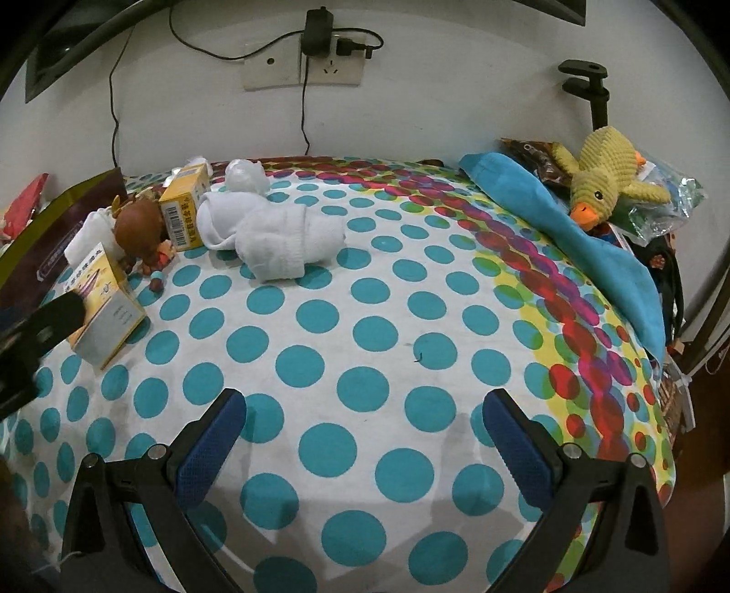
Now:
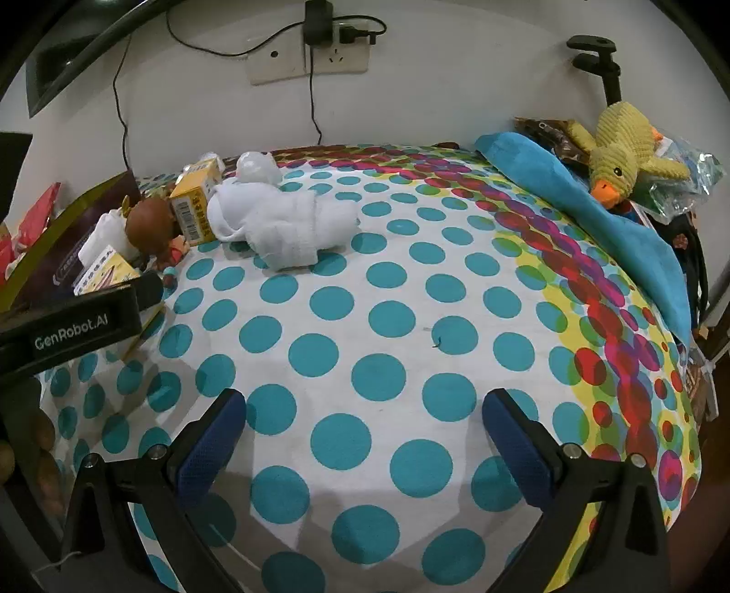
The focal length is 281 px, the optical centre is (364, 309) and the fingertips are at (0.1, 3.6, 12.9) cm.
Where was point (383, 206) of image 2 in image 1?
[367, 222]
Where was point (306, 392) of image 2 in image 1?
[293, 402]
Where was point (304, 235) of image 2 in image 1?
[293, 248]
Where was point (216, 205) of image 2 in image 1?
[205, 213]
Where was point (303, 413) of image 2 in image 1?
[290, 422]
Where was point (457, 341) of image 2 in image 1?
[438, 357]
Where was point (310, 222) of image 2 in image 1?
[300, 236]
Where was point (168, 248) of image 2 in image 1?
[155, 253]
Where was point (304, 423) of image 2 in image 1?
[291, 432]
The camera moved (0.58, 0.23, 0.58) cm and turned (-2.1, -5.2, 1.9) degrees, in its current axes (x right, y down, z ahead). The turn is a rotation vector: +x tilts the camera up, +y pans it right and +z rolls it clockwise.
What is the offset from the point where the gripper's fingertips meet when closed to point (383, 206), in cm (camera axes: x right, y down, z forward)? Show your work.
In image 1: (367, 222)
Lens distortion: small
With the camera's turn undone = (367, 222) rotated by (2.1, 5.2, -1.9) degrees = (390, 210)
Shift in x = 390 - 383 = 7 px, too small to triangulate
Depth: about 22.7 cm
Right of the camera: about 1.5 cm
Down from the camera: about -8.7 cm
From the fingertips = (right, down, depth) - fingertips = (1.5, -8.7, 22.7) - (0.1, 3.6, 12.9) = (1.4, -12.3, 9.8) cm
Between the fingers? no
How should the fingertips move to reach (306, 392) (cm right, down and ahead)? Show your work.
In image 1: (293, 402)
Lens distortion: small
With the camera's turn undone = (293, 402) rotated by (2.1, 5.2, -1.9) degrees = (323, 391)
Shift in x = 323 - 306 = 17 px
Pixels from centre = 323 - 364 = -41 px
Depth = (focal length * move right - pixels from centre * move ahead) / shift = (281 * 0.58 - (-41) * 0.58) / 17 = (162.98 - (-23.78)) / 17 = 186.76 / 17 = 11.0 cm
Right of the camera: about -2.4 cm
Down from the camera: about 3.4 cm
From the fingertips = (right, down, depth) - fingertips = (-2.4, 3.4, 11.0) - (0.1, 3.6, 12.9) = (-2.5, -0.2, -1.9) cm
Between the fingers? maybe
